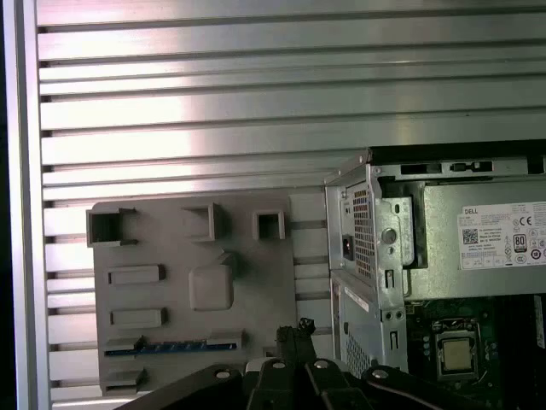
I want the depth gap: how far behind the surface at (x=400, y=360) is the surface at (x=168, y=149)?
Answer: It's 17.2 cm deeper.
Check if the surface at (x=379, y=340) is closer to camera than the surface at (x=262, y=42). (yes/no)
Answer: yes
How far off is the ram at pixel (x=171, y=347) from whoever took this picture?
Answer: 35.5 cm or so.
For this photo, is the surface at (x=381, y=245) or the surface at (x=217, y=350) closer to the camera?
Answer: The surface at (x=381, y=245) is nearer.
